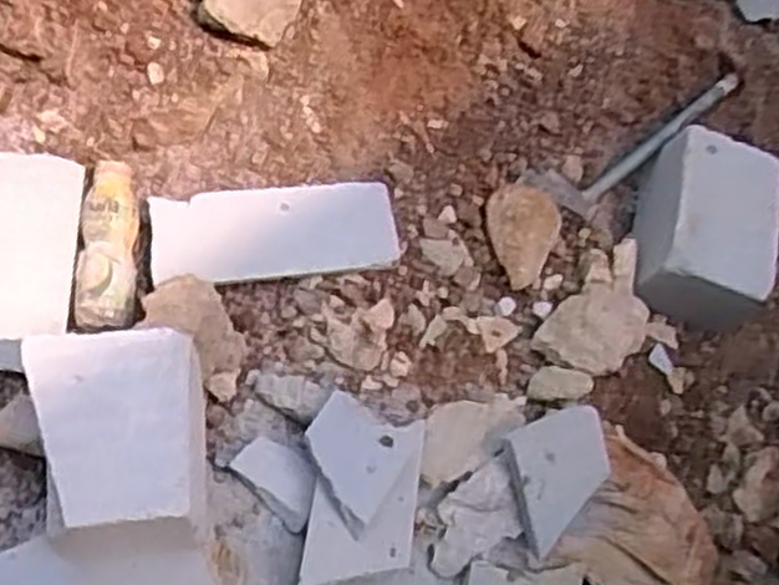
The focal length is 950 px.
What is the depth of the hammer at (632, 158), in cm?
119.1
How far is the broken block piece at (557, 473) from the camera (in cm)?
98.3
